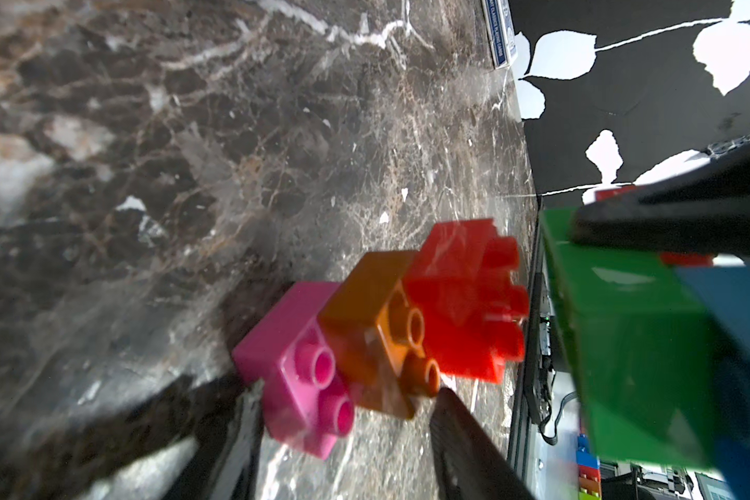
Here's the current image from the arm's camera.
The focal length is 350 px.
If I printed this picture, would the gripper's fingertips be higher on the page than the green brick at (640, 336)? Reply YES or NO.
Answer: NO
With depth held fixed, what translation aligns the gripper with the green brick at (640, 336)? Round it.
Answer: Right: 5 cm, up: 4 cm
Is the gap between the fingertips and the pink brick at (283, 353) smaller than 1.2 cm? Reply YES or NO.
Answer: NO
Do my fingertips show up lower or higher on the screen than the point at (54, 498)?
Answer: Higher
